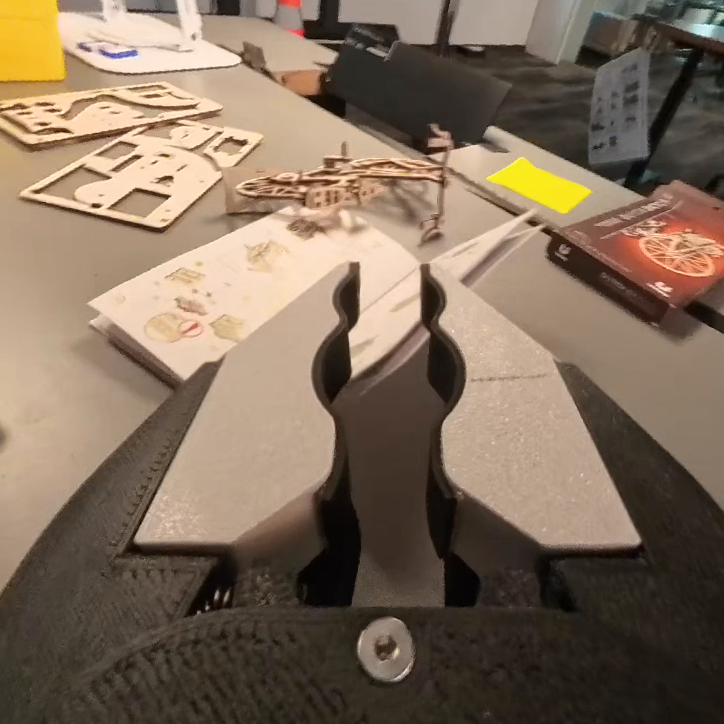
the instruction booklet near (200, 296) camera range = 24 cm.
measured depth of the surface at (479, 387) = 9 cm.
the surface at (483, 39) observed depth = 420 cm.
the surface at (497, 601)-to-surface at (95, 397) depth gap = 15 cm.
